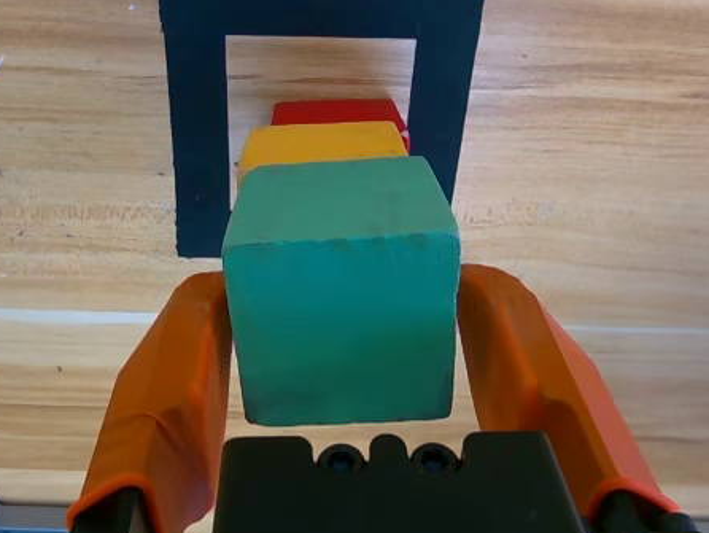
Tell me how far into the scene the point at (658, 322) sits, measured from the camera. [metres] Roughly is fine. 0.27 metres
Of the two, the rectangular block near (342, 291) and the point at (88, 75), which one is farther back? the point at (88, 75)
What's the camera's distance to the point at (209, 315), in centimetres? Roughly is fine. 12 centimetres
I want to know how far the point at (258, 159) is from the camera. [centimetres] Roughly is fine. 15 centimetres
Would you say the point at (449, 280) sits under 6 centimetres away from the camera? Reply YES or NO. NO
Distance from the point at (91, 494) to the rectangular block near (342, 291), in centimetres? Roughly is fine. 5 centimetres
